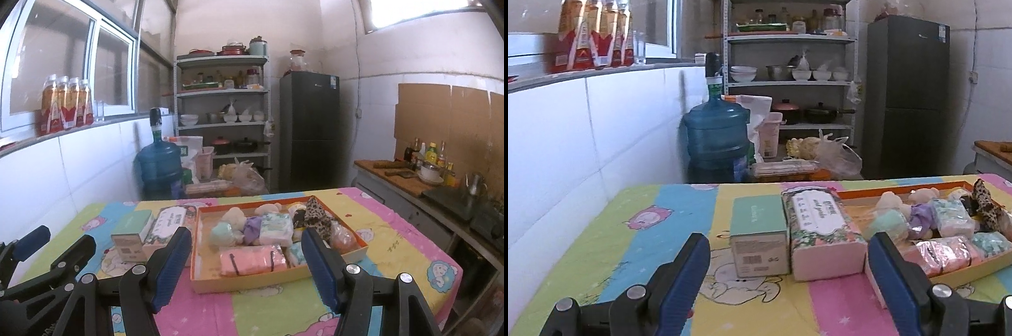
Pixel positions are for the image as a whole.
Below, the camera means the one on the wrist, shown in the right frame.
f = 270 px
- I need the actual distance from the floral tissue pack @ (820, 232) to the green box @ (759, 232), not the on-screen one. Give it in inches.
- Roughly 2.7 inches.
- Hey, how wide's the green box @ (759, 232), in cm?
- roughly 6.5 centimeters
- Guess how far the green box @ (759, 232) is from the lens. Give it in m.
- I'd say 0.285 meters.
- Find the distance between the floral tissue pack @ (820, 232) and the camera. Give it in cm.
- Estimated at 29.7 centimeters.
